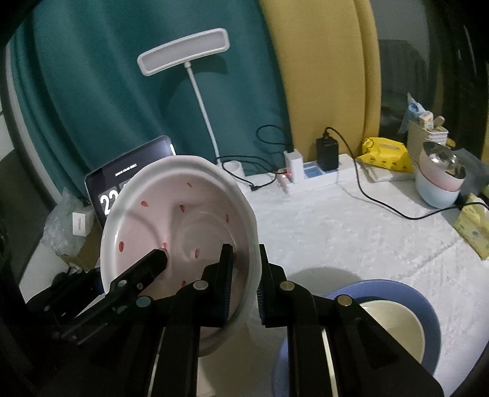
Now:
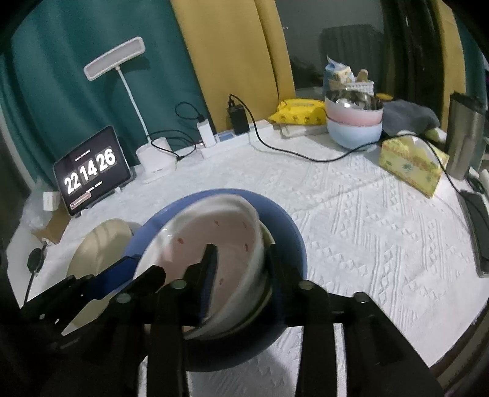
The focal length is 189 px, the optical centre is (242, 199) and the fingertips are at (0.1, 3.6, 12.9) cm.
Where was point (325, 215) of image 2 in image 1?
[421, 281]
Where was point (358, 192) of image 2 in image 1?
[441, 256]
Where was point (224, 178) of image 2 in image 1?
[325, 230]
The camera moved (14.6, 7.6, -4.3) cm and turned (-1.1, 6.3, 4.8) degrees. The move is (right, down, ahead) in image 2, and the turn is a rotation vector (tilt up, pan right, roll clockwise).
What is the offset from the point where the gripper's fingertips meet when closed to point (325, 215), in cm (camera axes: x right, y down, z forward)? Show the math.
In image 1: (421, 281)
Lens distortion: too large to triangulate
Depth ≈ 23.5 cm
Right of the camera ≈ 11.2 cm
Down from the camera ≈ 2.1 cm
From the fingertips = (right, down, depth) - fingertips = (11.2, 2.1, 23.5) - (0.1, 3.6, 12.9) = (11.1, -1.5, 10.6) cm
Between the fingers? no
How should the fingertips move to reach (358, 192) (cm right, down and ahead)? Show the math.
In image 1: (441, 256)
Lens distortion: too large to triangulate
Depth ≈ 24.5 cm
Right of the camera ≈ 17.5 cm
Down from the camera ≈ -1.1 cm
From the fingertips = (right, down, depth) - fingertips = (17.5, -1.1, 24.5) - (0.1, 3.6, 12.9) = (17.4, -4.7, 11.6) cm
Between the fingers? no
